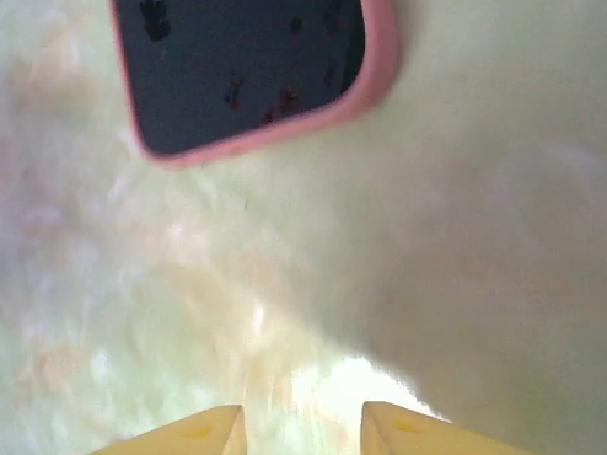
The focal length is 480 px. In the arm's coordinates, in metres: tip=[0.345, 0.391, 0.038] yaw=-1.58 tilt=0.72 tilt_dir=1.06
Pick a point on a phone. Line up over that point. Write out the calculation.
Phone: at (242, 35)
Spot straight below the gripper: (357, 389)
Error right in the picture: about -0.019 m
Error up in the picture: about 0.078 m
Picture right, in the arm's axes = (cos(yaw), sin(yaw)) = (cos(-1.58), sin(-1.58)) = (-0.009, -1.000)
Picture up, in the arm's axes = (-sin(yaw), cos(yaw)) = (1.000, -0.009)
Move = error right * picture right + error up * picture up = -0.019 * (-0.009, -1.000) + 0.078 * (1.000, -0.009) = (0.078, 0.018) m
New position = tip + move = (0.345, 0.391) + (0.078, 0.018) = (0.423, 0.409) m
Length of the move = sqrt(0.078^2 + 0.018^2) = 0.080 m
Lined up to begin with (within 0.02 m)? 0.080 >= 0.02, so no
